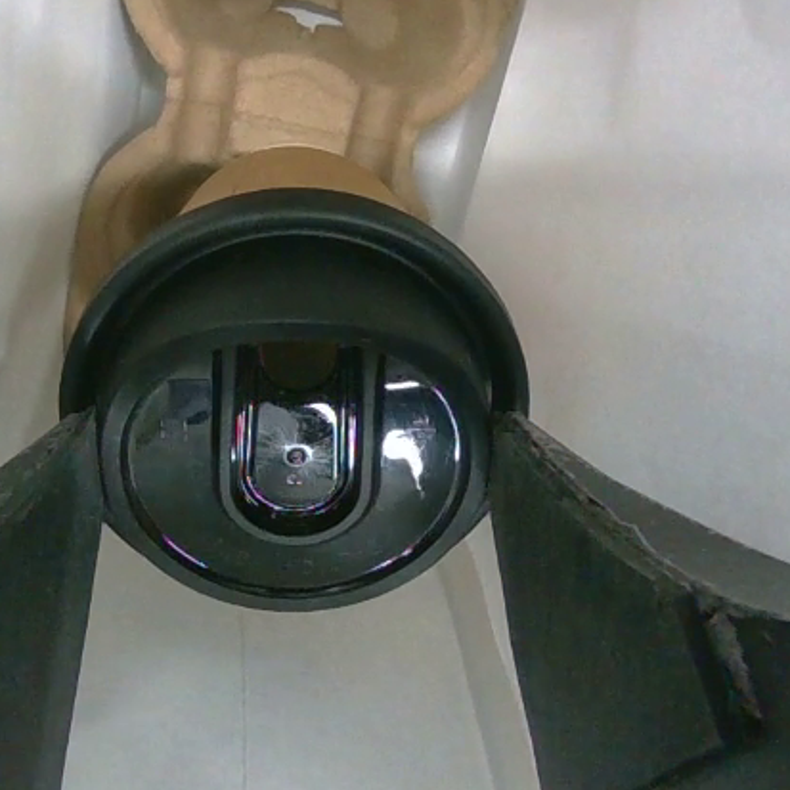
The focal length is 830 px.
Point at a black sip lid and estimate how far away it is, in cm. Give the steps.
Pixel: (297, 364)
Endpoints: (216, 202), (382, 589)
Apparent span = sqrt((382 - 216)^2 + (589 - 202)^2) = 421 px
True span: about 7.9 cm
Distance from the camera = focal length * true span / apparent span = 830 * 7.9 / 421 = 15.6 cm
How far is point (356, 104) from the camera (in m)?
0.233
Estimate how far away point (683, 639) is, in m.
0.072
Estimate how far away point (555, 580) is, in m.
0.109
